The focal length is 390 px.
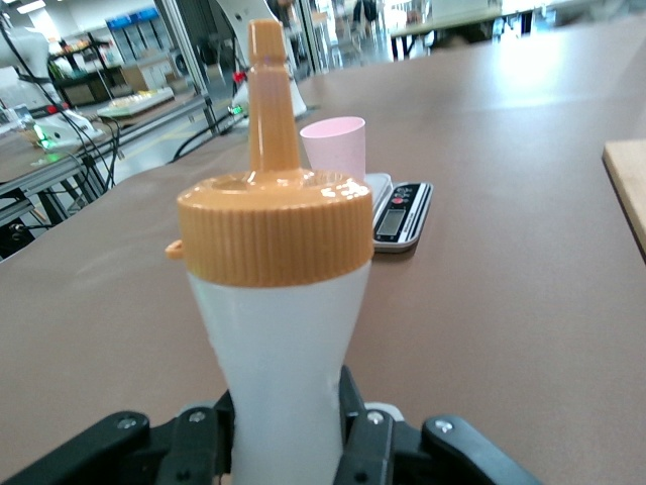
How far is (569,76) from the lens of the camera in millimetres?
850

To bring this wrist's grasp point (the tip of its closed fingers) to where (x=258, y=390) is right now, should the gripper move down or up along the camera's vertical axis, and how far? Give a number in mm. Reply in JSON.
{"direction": "up", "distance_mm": 22}

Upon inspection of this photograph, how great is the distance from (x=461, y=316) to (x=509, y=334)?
0.040 meters

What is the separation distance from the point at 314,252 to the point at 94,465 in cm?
7.8

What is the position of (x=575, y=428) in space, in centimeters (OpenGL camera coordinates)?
(15.3, -11.3, -23.6)

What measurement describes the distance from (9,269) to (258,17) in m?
0.721

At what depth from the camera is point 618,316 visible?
0.298 meters

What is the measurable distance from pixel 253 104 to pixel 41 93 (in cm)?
169.1

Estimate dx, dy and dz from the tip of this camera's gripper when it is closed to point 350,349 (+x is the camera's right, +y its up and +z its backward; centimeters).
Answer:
(3.2, -2.8, -16.4)

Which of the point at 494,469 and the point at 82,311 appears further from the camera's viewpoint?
the point at 82,311

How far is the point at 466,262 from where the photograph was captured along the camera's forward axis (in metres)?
0.391

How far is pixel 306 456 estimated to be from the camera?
10.6 centimetres

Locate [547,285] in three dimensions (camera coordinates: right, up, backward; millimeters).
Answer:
(195, -36, -341)

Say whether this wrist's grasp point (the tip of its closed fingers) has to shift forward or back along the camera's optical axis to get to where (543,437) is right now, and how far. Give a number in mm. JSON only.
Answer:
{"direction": "forward", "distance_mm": 72}

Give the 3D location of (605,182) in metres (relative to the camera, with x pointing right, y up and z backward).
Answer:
(0.334, 0.074, -0.463)

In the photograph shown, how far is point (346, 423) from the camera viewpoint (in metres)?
0.113

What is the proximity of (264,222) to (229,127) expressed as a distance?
1.052 meters

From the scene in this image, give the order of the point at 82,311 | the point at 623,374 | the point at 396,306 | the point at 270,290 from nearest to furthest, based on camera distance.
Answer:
the point at 270,290 < the point at 623,374 < the point at 396,306 < the point at 82,311

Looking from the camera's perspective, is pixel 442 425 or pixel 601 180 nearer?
pixel 442 425

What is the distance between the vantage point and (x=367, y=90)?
1149 millimetres

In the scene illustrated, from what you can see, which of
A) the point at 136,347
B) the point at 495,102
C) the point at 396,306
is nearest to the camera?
the point at 396,306

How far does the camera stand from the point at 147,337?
395mm

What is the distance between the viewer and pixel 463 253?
0.405 metres

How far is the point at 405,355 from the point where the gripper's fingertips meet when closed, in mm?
167

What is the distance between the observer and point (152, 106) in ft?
5.924

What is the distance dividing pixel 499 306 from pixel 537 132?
42.2 centimetres
